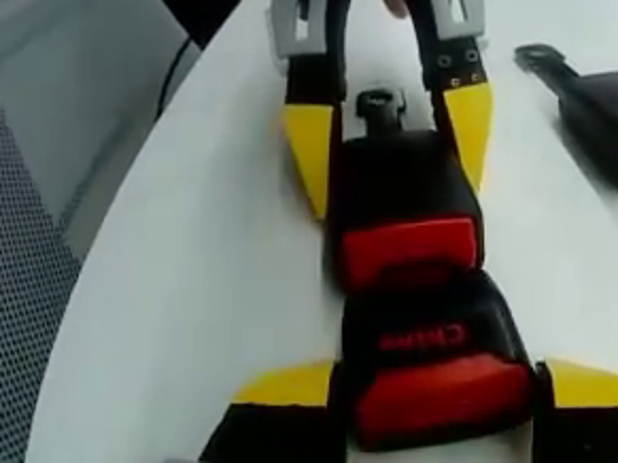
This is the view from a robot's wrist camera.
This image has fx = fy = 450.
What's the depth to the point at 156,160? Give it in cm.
29.5
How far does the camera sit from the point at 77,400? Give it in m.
0.166
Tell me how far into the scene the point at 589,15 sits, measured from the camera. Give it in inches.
12.2
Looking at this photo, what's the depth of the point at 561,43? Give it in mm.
280
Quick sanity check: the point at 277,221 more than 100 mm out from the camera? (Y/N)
Y
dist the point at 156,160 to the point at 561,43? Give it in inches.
12.3
